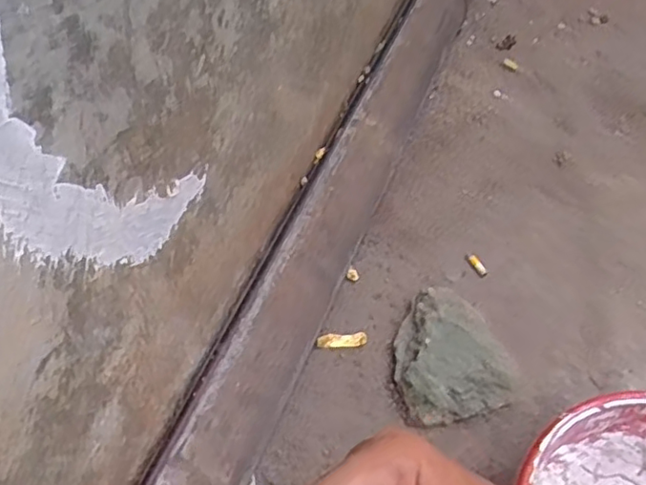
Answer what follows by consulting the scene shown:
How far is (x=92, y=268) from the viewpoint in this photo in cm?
34.1

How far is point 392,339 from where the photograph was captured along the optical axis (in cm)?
68.2

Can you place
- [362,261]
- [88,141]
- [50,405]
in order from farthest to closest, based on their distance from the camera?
[362,261], [50,405], [88,141]

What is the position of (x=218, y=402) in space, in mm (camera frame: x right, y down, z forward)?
(-93, 142, 561)

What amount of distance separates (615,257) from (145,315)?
0.56 metres

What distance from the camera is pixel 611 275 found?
29.89 inches

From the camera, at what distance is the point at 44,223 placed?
28.6 cm

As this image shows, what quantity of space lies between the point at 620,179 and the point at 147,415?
0.66 m

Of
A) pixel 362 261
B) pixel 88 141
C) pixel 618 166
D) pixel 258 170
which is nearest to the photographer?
pixel 88 141

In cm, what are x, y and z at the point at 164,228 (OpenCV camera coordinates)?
(-10.4, -0.9, 41.4)

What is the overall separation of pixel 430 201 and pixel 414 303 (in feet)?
0.55

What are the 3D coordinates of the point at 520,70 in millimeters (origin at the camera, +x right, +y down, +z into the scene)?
(286, -250, 942)

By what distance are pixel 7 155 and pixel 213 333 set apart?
0.37m

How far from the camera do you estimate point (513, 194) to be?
2.677 feet

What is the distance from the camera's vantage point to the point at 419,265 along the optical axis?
2.451ft

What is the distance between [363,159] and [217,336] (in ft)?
0.88

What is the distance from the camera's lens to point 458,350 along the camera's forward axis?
0.64 metres

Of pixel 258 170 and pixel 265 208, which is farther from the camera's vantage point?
pixel 265 208

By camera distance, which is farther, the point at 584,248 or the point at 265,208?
the point at 584,248

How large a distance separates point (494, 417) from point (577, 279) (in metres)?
0.21

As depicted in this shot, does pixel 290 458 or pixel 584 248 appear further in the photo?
pixel 584 248

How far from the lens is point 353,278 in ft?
2.38

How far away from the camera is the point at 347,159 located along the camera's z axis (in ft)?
2.38
